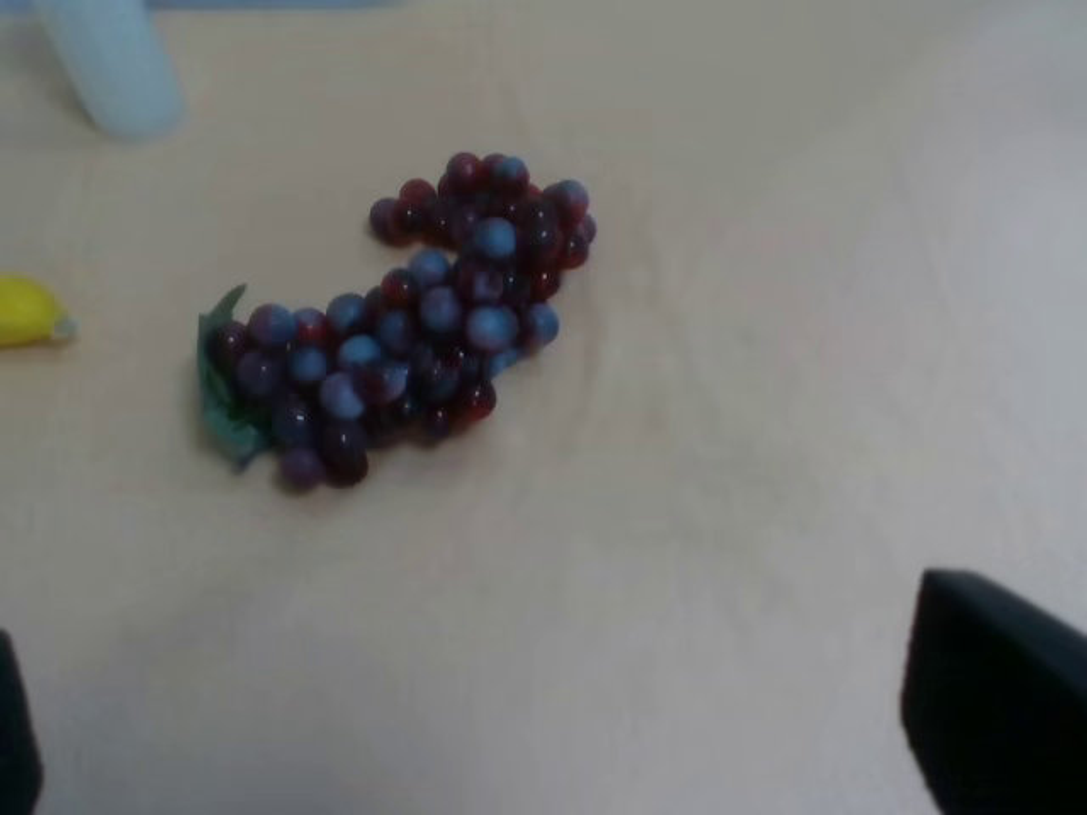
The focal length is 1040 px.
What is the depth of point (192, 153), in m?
0.55
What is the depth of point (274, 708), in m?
0.38
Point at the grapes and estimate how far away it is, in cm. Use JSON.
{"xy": [399, 348], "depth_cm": 41.3}
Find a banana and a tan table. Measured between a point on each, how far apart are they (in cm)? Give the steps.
Banana: pixel (26, 314), depth ≈ 46.3 cm
Tan table: pixel (782, 389), depth ≈ 44.5 cm
Offset in the image plane ≈ 33.1 cm
Depth offset = 46.3 - 44.5 = 1.8 cm
Straight-line distance = √(offset in the image plane² + depth offset²) = √(33.1² + 1.8²) = 33.1 cm
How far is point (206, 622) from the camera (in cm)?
39.9
